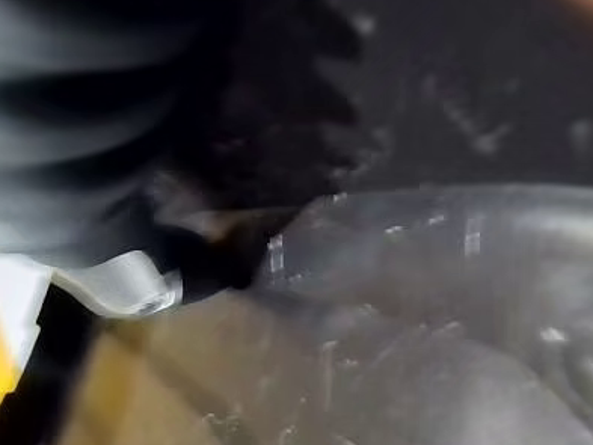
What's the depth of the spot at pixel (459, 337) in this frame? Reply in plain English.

Roughly 3.9 inches.

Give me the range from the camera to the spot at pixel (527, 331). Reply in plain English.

Roughly 3.6 inches from the viewpoint.

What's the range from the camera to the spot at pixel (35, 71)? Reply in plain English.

Roughly 2.6 inches from the viewpoint.

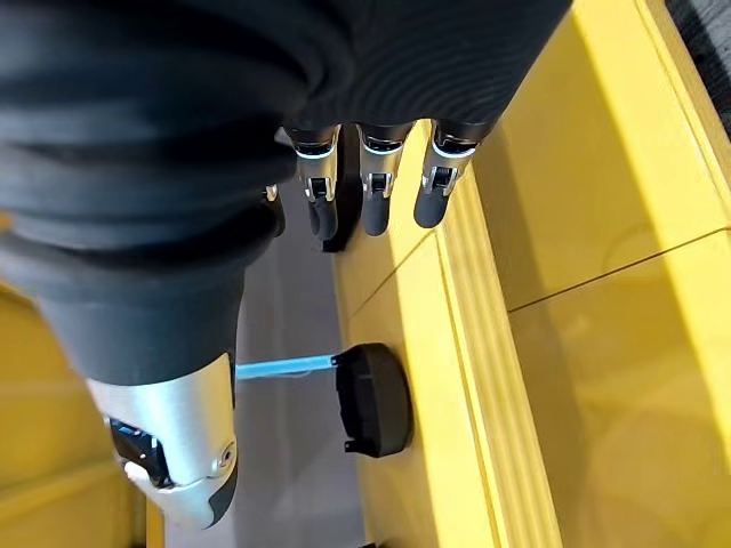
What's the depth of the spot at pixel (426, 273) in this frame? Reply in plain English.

Roughly 12.1 inches.

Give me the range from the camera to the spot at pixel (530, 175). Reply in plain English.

Roughly 25.3 inches from the viewpoint.

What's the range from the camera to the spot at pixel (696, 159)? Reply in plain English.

Roughly 16.0 inches from the viewpoint.

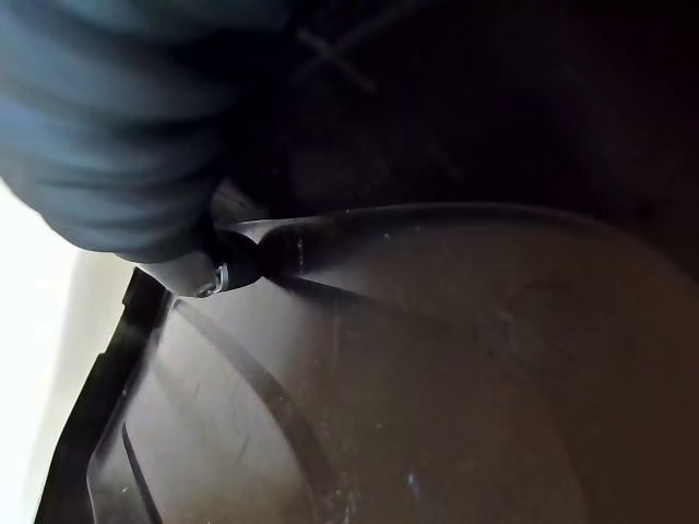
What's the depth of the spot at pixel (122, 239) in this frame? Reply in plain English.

Roughly 3.2 inches.

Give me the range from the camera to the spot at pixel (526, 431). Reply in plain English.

Roughly 2.8 inches from the viewpoint.

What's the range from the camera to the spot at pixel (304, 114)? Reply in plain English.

Roughly 3.4 inches from the viewpoint.

